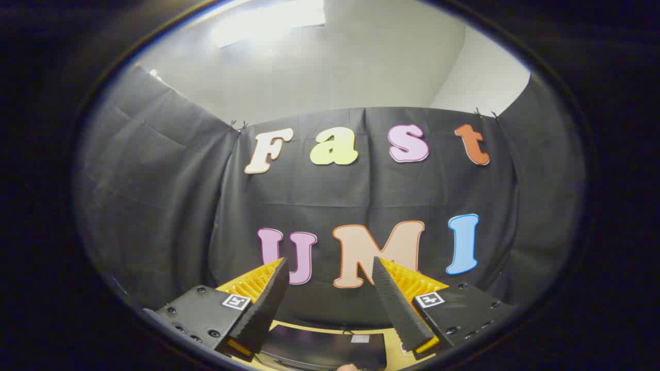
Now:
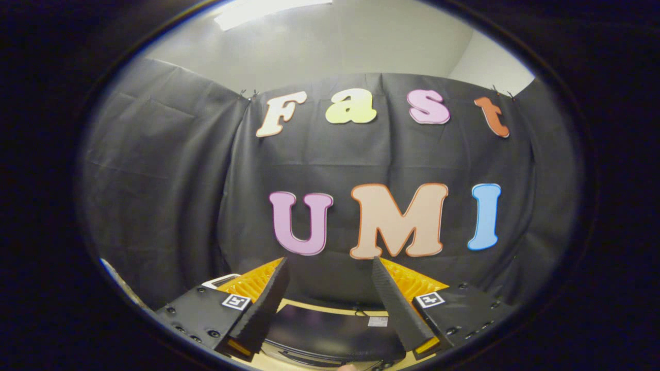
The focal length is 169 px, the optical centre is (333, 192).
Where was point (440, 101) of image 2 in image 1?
[420, 136]
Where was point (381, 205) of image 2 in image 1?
[361, 242]
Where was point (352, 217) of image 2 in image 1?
[334, 252]
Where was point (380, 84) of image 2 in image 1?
[363, 121]
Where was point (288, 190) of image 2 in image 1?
[275, 228]
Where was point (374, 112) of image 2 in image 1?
[356, 153]
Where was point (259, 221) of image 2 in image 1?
[249, 253]
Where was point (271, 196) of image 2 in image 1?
[259, 231]
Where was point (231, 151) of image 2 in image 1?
[221, 185]
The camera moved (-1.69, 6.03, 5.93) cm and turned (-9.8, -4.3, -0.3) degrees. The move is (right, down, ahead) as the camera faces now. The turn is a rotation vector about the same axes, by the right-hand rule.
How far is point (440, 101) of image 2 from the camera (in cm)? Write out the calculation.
Match in image 1: (420, 136)
Lens distortion: too large to triangulate
Depth by eye ≈ 55.2 cm
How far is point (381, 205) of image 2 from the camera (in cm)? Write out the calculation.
Match in image 1: (361, 242)
Lens distortion: too large to triangulate
Depth by eye ≈ 58.2 cm
